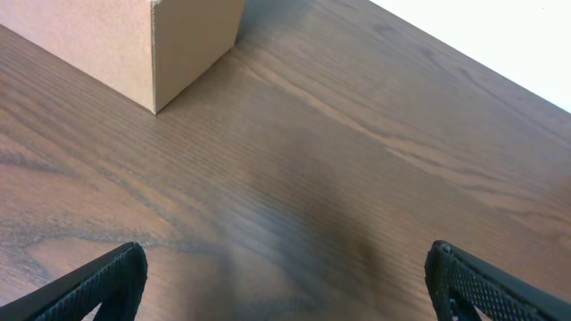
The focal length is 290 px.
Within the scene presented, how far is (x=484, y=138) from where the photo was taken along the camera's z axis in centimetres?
39.1

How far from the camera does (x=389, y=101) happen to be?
365 millimetres

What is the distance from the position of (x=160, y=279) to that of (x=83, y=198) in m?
0.075

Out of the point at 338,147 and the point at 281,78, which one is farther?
the point at 281,78

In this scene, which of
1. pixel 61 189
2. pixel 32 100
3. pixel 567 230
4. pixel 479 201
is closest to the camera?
pixel 61 189

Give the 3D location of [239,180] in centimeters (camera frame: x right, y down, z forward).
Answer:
(-3.5, 1.7, 23.4)

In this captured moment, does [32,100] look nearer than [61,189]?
No

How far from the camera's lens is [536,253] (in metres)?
0.301

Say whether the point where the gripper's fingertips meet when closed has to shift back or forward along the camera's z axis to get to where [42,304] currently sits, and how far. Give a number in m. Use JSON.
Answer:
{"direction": "back", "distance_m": 0.035}

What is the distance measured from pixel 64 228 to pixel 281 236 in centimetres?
14.1

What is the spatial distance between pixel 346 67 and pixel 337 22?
0.105 metres

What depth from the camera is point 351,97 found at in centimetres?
34.2

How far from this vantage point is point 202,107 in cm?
26.3

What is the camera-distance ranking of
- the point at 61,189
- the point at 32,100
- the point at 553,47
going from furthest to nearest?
the point at 553,47 > the point at 32,100 > the point at 61,189

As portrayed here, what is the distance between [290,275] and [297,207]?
0.180 feet

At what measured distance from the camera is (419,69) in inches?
17.24

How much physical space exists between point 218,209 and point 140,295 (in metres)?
0.120

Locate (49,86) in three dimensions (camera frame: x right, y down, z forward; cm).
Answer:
(-18.3, -5.8, 22.5)

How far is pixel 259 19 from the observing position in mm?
371

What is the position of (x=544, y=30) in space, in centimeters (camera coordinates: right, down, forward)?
(42.9, -21.1, 47.1)

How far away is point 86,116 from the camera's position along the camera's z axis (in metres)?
0.221

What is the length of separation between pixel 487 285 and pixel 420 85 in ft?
1.316

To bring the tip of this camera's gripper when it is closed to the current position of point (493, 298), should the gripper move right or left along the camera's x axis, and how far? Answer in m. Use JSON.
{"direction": "right", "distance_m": 0.047}

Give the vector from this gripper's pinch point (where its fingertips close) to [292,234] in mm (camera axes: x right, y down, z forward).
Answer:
(7, 23, 129)

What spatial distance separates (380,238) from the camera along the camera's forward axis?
0.248 metres

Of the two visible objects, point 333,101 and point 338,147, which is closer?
point 338,147

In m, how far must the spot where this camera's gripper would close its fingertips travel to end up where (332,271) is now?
0.138
